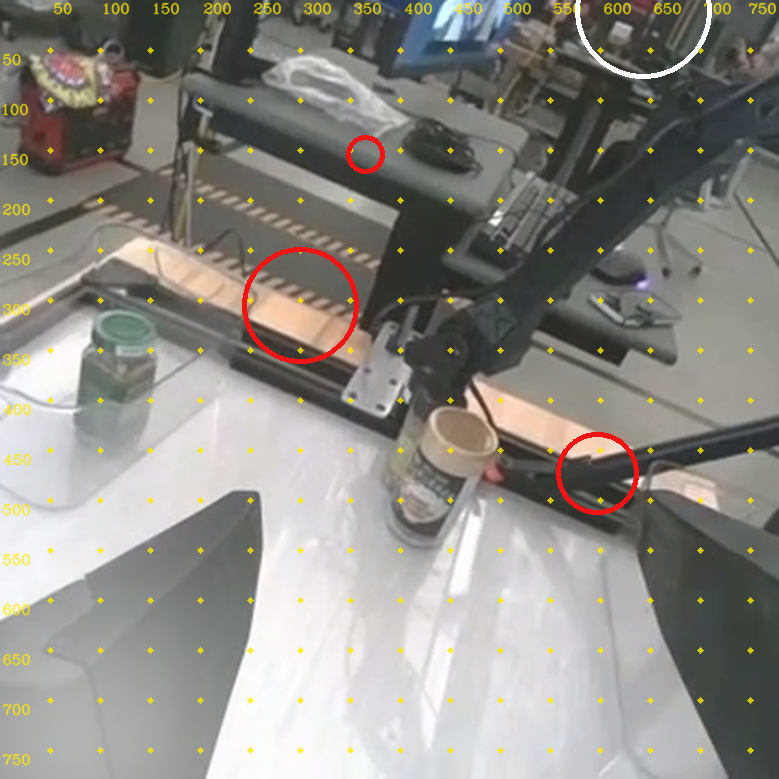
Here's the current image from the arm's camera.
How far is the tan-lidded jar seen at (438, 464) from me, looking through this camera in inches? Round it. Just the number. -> 22
